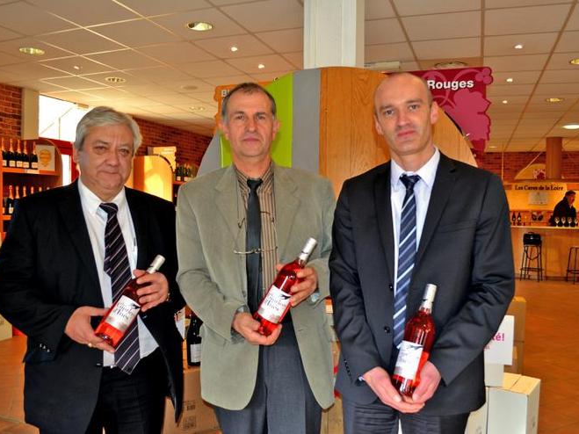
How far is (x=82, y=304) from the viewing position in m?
1.60

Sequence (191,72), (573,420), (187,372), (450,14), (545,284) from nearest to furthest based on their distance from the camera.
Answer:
(187,372) < (573,420) < (450,14) < (191,72) < (545,284)

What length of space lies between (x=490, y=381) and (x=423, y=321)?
1665 mm

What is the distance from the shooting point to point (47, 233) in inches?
63.2

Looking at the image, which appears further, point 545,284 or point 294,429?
point 545,284

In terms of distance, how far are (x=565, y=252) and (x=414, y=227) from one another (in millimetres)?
10661

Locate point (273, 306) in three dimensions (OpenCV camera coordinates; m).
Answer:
(-0.04, 0.24, 1.40)

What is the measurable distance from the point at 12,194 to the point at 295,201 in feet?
18.0

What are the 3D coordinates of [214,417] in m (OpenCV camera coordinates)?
(-0.39, 1.04, 2.68)

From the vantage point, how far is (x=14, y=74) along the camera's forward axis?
6986 millimetres

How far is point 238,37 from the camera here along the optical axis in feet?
17.6

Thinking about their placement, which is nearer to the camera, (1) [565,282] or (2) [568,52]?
(2) [568,52]

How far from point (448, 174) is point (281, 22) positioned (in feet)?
12.5

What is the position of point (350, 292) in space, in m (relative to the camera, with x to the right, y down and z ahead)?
(0.18, 0.23, 1.56)

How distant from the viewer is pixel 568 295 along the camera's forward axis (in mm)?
8741

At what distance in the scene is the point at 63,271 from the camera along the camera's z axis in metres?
1.60

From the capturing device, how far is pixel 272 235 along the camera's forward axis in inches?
64.1

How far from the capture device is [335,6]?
4.17 m

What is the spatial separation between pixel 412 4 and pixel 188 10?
77.5 inches

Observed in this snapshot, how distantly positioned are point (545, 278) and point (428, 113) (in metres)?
10.6

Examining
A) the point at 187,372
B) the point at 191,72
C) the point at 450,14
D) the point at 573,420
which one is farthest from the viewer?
the point at 191,72

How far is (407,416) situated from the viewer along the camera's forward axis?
1.48 meters

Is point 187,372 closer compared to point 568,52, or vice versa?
point 187,372
